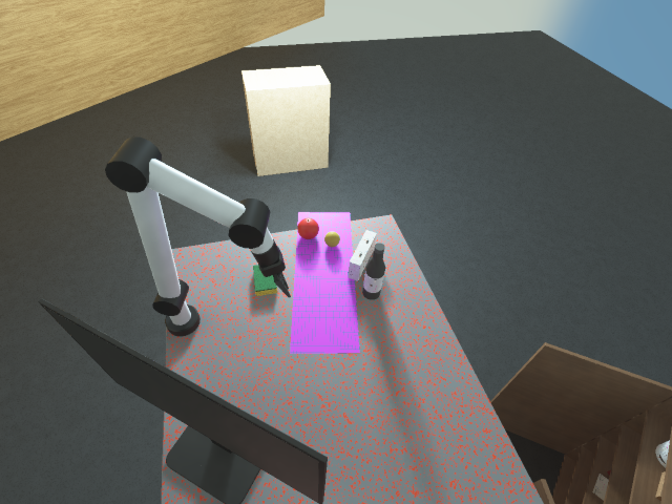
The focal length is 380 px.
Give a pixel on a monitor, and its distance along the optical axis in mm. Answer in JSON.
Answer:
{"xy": [207, 418], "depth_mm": 687}

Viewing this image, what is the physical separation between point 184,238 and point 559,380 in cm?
231.4

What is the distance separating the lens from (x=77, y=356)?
6.671 feet

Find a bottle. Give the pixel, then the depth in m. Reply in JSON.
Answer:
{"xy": [374, 273], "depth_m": 1.161}

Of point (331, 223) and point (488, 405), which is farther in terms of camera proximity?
point (331, 223)

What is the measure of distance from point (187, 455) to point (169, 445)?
0.058 metres

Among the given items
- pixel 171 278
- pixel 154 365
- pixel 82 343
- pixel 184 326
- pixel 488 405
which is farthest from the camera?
pixel 184 326

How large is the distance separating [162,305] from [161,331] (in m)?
1.272

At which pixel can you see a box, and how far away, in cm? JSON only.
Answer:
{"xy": [361, 255], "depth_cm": 127.8}

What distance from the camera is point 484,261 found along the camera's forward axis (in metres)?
2.599

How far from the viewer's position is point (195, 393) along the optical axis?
1.915ft

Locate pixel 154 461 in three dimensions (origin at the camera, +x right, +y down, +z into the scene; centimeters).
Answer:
(-82.0, 94.9, 171.8)

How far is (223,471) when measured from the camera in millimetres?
906

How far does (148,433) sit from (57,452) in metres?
0.392

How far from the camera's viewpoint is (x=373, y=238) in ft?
4.372

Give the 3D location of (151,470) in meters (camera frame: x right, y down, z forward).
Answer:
(-0.822, 0.977, 1.693)

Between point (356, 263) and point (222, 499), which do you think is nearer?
point (222, 499)

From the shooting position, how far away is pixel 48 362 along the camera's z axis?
2.004m

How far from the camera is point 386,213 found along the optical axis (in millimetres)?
2885

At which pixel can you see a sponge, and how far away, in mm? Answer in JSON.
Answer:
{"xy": [264, 282], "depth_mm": 1254}

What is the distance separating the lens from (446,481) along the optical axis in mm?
920
